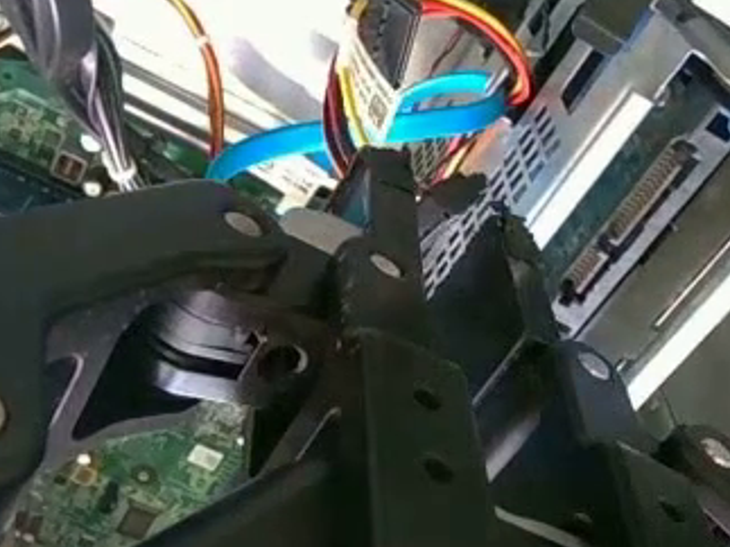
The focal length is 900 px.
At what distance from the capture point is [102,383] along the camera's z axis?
0.100m

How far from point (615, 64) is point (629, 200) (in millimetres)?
32

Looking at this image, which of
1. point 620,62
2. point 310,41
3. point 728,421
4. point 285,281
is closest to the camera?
point 285,281

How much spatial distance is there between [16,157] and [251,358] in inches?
9.57

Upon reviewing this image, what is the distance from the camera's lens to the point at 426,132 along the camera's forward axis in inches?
8.58

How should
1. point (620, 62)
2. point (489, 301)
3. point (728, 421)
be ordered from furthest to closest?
point (728, 421) > point (620, 62) > point (489, 301)

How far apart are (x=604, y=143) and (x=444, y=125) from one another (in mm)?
54

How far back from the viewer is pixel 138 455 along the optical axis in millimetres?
394

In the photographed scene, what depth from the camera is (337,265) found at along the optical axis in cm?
11.8

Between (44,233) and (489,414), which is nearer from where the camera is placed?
(44,233)

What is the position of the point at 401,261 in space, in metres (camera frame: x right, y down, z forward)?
(0.005, -0.002, 0.123)

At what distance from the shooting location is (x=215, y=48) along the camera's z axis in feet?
1.032

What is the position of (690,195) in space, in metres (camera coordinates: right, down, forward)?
(0.063, -0.015, 0.172)

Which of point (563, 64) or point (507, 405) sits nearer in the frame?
point (507, 405)

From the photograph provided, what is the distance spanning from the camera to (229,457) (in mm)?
394

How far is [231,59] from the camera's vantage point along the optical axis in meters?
0.318

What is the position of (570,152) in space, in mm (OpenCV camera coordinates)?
(42, -25, 184)

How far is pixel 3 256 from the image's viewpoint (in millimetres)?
85

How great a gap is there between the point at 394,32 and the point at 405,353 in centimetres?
10.1

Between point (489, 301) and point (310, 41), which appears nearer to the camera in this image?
point (489, 301)

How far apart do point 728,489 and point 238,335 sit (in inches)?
2.50

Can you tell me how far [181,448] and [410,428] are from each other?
12.75 inches

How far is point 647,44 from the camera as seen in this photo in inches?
7.12
